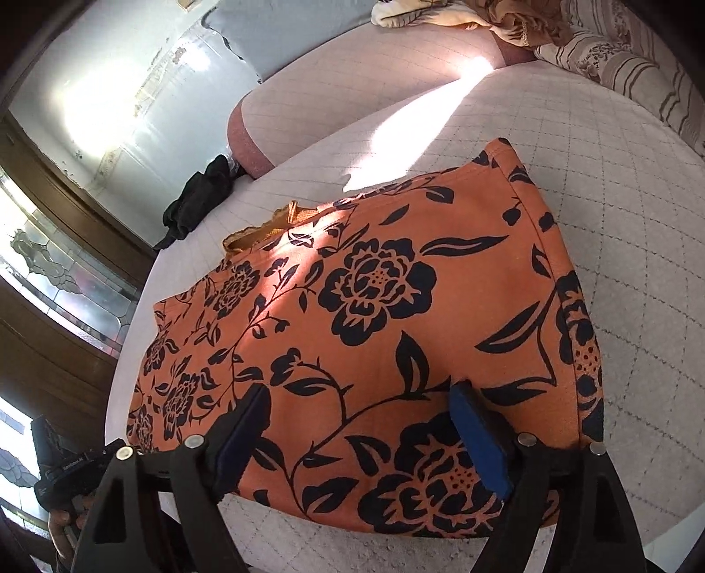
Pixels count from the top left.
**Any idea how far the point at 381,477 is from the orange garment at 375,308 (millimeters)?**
89 millimeters

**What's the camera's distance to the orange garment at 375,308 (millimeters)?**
152 millimeters

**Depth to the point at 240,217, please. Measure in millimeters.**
476 millimeters

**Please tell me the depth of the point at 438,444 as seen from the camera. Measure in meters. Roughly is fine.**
0.10 meters

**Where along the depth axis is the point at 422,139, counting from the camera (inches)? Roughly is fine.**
11 inches

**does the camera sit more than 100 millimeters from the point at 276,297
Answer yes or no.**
Yes

